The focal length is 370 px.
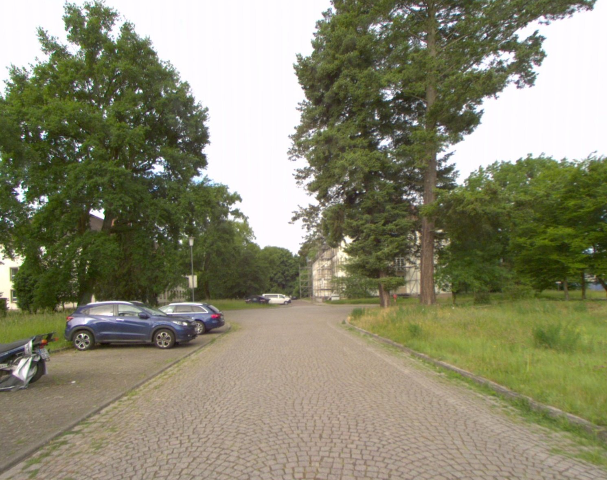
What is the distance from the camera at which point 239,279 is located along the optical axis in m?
78.7

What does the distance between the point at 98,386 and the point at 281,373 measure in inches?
149

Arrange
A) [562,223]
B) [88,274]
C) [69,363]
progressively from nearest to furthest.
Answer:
1. [69,363]
2. [88,274]
3. [562,223]

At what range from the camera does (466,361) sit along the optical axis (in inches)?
307

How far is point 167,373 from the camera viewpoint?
27.3 feet

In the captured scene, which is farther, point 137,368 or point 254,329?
point 254,329

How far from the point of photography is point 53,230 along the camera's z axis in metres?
31.6

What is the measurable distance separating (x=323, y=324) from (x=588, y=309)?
15.1 meters

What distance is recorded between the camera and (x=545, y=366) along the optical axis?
21.8ft

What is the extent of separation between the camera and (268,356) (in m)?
9.92

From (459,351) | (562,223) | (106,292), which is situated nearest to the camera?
(459,351)

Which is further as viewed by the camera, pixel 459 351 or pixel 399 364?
pixel 399 364

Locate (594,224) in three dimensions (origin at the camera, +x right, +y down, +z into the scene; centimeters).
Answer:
(2232, -98, 2998)

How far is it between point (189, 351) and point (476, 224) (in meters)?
17.1

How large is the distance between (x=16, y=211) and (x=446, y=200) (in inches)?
912

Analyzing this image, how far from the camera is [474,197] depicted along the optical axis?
61.2 ft

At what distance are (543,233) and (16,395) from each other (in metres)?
37.4

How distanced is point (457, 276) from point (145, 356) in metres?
17.4

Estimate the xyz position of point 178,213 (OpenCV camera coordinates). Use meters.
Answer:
(-10.61, -2.09, 31.50)

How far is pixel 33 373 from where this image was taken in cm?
640

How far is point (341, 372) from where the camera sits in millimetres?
7699

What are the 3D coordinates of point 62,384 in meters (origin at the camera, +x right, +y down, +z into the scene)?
(-5.16, 3.07, 7.34)

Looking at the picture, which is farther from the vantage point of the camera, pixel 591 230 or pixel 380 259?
pixel 591 230
